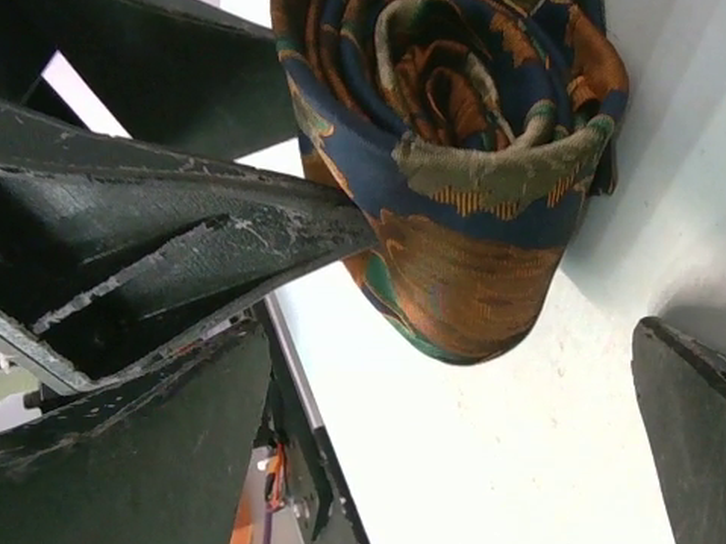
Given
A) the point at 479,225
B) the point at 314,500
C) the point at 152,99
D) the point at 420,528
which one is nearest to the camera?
the point at 479,225

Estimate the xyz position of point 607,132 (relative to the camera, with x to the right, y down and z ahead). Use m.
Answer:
(0.049, -0.028, 0.125)

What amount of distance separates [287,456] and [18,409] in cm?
17.3

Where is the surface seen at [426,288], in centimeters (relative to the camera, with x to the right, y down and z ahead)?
(1.4, 0.3, 13.9)

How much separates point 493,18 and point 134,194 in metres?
0.09

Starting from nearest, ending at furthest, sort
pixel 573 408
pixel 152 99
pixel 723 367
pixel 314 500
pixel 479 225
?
pixel 723 367
pixel 479 225
pixel 573 408
pixel 152 99
pixel 314 500

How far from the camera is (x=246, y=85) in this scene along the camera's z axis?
19.6 centimetres

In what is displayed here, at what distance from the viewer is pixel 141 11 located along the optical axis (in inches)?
7.14

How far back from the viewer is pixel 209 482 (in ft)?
0.39

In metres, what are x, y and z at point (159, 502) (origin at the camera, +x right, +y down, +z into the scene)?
(-0.029, 0.033, 0.100)

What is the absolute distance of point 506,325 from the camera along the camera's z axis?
145mm

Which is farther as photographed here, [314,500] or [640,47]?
[314,500]

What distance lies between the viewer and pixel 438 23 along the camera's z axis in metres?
0.14

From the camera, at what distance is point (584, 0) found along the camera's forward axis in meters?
0.14

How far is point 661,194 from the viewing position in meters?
0.13

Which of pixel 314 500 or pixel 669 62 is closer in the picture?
pixel 669 62

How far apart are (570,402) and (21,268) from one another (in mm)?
137

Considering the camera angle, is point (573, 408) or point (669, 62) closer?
point (669, 62)

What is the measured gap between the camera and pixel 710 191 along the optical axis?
121mm

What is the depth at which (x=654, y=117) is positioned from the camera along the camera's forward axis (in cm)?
13.1

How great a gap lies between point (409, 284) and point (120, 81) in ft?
0.37

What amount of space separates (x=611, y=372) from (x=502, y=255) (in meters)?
0.05

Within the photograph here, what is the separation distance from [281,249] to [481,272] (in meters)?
0.05
